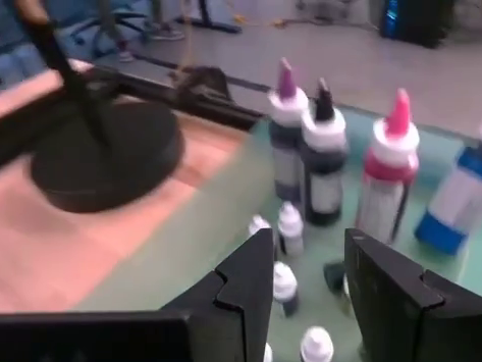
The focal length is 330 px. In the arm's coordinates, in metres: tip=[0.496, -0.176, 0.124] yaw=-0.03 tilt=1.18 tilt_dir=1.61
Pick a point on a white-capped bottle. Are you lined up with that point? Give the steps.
White-capped bottle: at (289, 222)
Spot straight below the gripper: (326, 348)
Offset right in the picture ≈ -0.018 m
Offset up in the picture ≈ 0.084 m
Picture right, in the arm's axes = (cos(yaw), sin(yaw)) = (cos(-0.03), sin(-0.03)) = (1.000, -0.030)
Picture up, in the arm's axes = (-sin(yaw), cos(yaw)) = (0.030, 1.000)
Move = offset right * picture right + offset up * picture up = -0.018 * (1.000, -0.030) + 0.084 * (0.030, 1.000) = (-0.015, 0.085) m
New position = tip + move = (0.496, -0.176) + (-0.015, 0.085) = (0.481, -0.091) m
Distance to move = sqrt((-0.015)^2 + 0.085^2) = 0.086 m
Lined up (within 0.02 m)? 0.086 >= 0.02, so no
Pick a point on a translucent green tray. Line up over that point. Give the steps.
Translucent green tray: at (201, 234)
Spot straight below the gripper: (326, 348)
Offset right in the picture ≈ -0.098 m
Offset up in the picture ≈ 0.108 m
Picture right, in the arm's axes = (cos(yaw), sin(yaw)) = (cos(-0.03), sin(-0.03)) = (1.000, -0.030)
Picture up, in the arm's axes = (-sin(yaw), cos(yaw)) = (0.030, 1.000)
Move = offset right * picture right + offset up * picture up = -0.098 * (1.000, -0.030) + 0.108 * (0.030, 1.000) = (-0.095, 0.111) m
New position = tip + move = (0.496, -0.176) + (-0.095, 0.111) = (0.401, -0.065) m
Distance to move = sqrt((-0.095)^2 + 0.111^2) = 0.146 m
Lined up before moving (within 0.02 m)? 0.146 >= 0.02, so no
